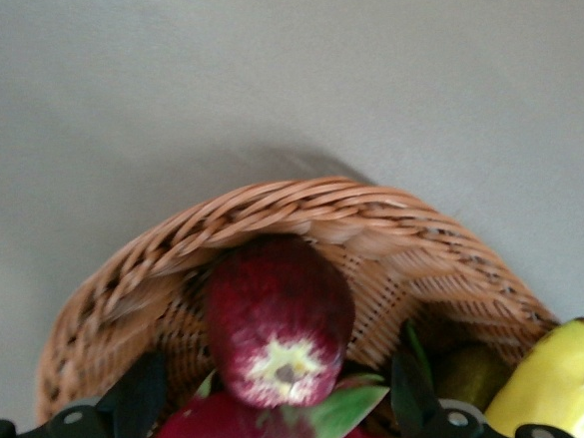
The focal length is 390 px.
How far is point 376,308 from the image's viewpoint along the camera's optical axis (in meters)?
0.23

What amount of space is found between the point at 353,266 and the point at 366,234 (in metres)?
0.04

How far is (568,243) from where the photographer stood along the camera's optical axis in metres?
0.25

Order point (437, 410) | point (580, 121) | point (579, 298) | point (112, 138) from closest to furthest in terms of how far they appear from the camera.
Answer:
1. point (437, 410)
2. point (112, 138)
3. point (580, 121)
4. point (579, 298)

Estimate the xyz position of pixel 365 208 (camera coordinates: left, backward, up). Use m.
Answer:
(-0.031, -0.162, 0.004)

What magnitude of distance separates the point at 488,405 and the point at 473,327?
4.0 cm

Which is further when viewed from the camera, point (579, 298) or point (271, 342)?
point (579, 298)

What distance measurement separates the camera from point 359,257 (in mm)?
213

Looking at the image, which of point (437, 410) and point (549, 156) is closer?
point (437, 410)

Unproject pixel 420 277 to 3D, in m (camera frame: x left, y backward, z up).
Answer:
(-0.070, -0.207, -0.032)

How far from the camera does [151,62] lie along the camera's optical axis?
199mm

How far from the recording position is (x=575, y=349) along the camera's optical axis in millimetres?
161

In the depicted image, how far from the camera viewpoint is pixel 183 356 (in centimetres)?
21.7

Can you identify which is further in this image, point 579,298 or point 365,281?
point 579,298

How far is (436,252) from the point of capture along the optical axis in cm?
17.1

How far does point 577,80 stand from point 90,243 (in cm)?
29.6

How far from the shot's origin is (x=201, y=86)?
0.20 meters

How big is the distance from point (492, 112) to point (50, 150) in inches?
9.61

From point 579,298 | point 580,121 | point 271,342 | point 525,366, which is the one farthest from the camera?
point 579,298

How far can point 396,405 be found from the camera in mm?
139

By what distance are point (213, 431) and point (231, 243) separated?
0.08 m

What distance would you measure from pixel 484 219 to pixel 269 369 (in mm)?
168

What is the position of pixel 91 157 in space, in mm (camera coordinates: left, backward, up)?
(106, -207, 33)
